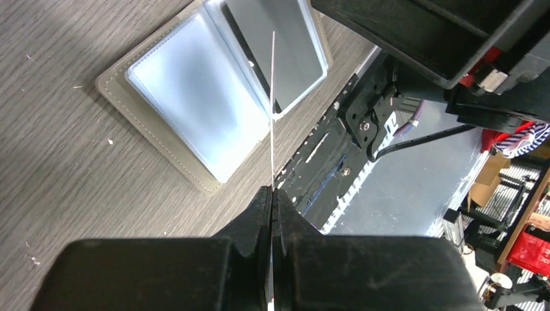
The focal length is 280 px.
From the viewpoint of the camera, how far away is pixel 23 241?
0.149 metres

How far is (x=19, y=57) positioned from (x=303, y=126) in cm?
19.4

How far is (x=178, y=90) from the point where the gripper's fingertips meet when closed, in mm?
80

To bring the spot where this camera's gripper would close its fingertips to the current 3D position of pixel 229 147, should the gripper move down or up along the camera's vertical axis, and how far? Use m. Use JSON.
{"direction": "up", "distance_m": 0.025}

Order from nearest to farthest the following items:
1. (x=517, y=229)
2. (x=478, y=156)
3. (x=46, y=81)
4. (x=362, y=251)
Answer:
(x=362, y=251) → (x=46, y=81) → (x=478, y=156) → (x=517, y=229)

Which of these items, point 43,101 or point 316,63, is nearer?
point 43,101

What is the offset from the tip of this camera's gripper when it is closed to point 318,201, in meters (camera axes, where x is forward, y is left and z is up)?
(0.157, -0.050, -0.031)

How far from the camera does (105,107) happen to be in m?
0.153

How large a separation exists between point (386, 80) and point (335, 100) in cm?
7.0

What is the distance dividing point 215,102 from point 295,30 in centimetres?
8.2

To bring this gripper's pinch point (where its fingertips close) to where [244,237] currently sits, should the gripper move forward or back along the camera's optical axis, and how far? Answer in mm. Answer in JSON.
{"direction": "back", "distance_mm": 70}

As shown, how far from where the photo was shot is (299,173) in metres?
0.274

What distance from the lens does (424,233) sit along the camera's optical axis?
0.584 m

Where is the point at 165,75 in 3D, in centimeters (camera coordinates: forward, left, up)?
(15.3, 6.0, 4.5)

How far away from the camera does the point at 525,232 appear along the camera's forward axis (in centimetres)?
209.9

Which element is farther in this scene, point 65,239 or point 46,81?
point 65,239

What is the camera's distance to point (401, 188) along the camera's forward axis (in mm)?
434

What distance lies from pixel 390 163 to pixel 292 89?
227 mm

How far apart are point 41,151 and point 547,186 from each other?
121.34 inches

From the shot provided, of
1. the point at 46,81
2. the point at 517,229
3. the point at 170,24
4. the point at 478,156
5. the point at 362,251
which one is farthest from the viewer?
the point at 517,229

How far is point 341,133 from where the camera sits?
0.294m

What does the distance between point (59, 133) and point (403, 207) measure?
0.463 metres

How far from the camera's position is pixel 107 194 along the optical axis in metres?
0.169

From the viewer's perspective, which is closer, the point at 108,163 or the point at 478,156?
the point at 108,163

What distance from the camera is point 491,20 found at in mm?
112

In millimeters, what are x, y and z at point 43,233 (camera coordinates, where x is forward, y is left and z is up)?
(154, 129, -42)

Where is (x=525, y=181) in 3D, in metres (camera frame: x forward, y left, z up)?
(2.731, -2.465, -0.233)
